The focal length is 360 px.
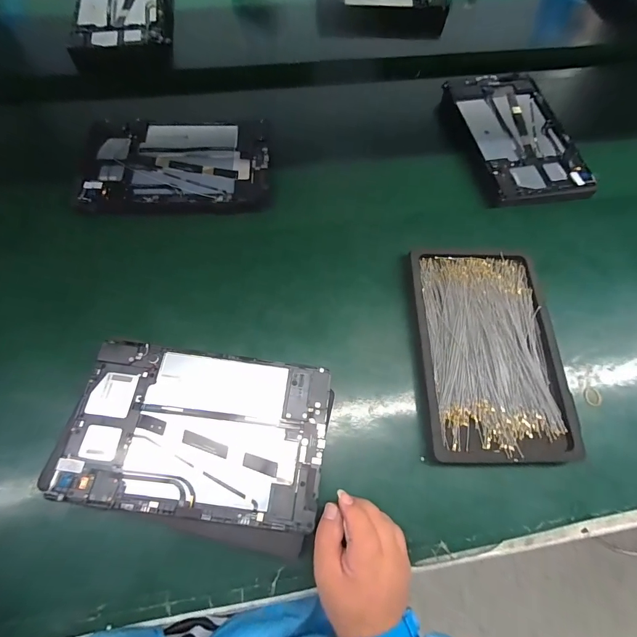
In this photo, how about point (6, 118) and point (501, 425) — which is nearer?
point (501, 425)

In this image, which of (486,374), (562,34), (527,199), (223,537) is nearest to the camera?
(223,537)

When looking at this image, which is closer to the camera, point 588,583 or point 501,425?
point 501,425

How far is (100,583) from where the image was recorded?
1.094 ft

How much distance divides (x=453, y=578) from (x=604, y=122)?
1436 mm

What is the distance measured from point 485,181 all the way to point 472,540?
0.451 meters

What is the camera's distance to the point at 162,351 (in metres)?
0.380

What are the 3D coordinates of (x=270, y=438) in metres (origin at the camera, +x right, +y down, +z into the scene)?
(-0.046, 0.117, 0.357)

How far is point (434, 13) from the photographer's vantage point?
678 mm

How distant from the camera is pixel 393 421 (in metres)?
0.392

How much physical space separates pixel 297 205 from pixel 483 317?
27.9cm

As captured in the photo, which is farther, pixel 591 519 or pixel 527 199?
pixel 527 199

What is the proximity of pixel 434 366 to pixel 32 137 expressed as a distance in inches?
55.67

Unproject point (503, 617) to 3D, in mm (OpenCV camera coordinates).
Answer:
(472, 762, 955)

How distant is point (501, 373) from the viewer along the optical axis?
394 millimetres

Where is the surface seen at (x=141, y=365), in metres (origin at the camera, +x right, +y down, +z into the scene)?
(-0.183, 0.048, 0.377)

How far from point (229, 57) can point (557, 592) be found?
2.017m

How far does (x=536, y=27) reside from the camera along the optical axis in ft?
4.812

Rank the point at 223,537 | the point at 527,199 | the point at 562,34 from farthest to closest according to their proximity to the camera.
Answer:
1. the point at 562,34
2. the point at 527,199
3. the point at 223,537

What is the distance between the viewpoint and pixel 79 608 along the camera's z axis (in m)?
0.323

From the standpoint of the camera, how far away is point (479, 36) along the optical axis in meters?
1.490

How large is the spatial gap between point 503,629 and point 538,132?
45.07 inches

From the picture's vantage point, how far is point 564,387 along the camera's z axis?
398 millimetres
